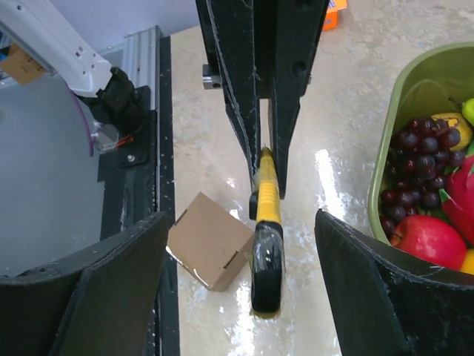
Q1. From the camera's view, which side of the pink dragon fruit seen at 458,196, right or left, is nearer to the gripper?
A1. left

Q2. If the red apple seen at 426,237 swapped spots with whatever lies at the centre of the frame, would the red apple seen at 426,237 head right or left?
A2. left

